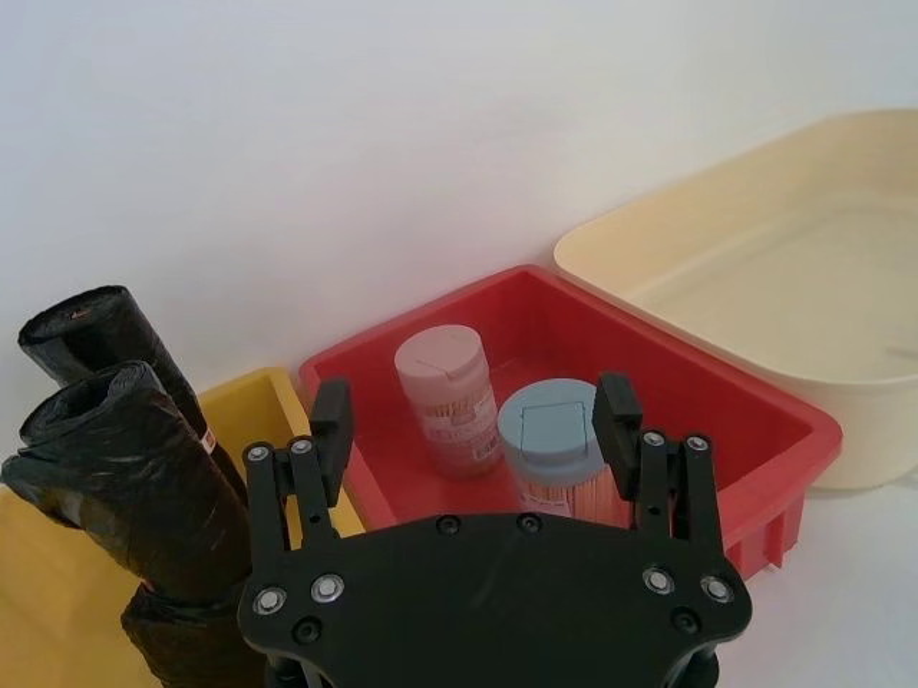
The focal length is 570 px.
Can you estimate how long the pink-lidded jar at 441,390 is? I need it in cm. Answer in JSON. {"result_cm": 8.9}
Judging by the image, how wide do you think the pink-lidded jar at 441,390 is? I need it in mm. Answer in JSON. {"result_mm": 46}
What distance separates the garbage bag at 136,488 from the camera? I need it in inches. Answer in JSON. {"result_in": 7.5}
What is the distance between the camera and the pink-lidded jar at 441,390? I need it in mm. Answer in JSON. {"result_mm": 303}
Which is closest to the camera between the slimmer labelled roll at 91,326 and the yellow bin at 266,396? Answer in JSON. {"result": "slimmer labelled roll"}
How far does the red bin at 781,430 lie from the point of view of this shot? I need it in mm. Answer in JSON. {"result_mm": 247}
